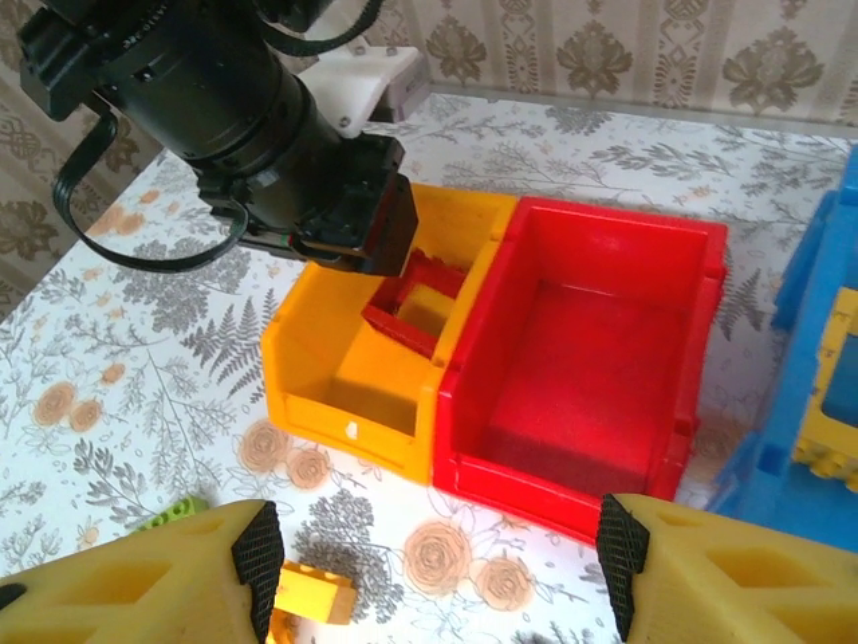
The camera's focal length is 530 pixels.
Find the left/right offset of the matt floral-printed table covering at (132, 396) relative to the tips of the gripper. left 24.6 cm
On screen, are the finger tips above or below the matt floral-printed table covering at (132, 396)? below
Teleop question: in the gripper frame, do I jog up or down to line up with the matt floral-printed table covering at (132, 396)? down
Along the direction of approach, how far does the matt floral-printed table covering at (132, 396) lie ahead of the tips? 29.3 cm
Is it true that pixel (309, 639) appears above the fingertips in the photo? no
